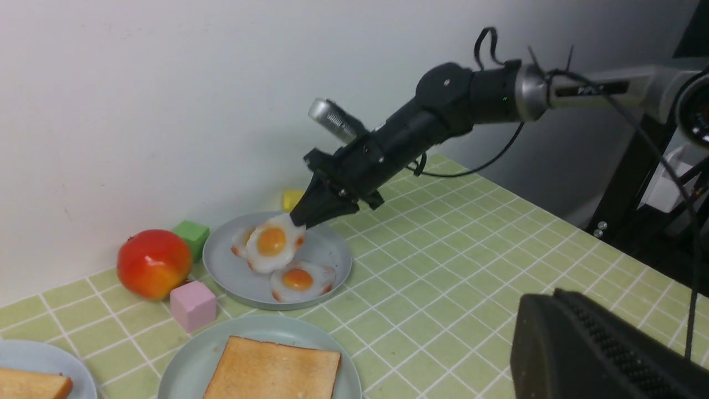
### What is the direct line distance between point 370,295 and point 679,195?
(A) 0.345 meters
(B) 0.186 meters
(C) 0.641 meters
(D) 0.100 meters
(C)

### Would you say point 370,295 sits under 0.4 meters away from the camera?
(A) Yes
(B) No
(B)

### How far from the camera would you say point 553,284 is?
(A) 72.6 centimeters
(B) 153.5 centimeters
(A)

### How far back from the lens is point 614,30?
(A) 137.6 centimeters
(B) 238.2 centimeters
(A)

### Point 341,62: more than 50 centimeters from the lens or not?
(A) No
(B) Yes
(B)

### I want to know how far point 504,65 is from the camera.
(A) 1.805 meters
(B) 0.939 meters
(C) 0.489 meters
(C)

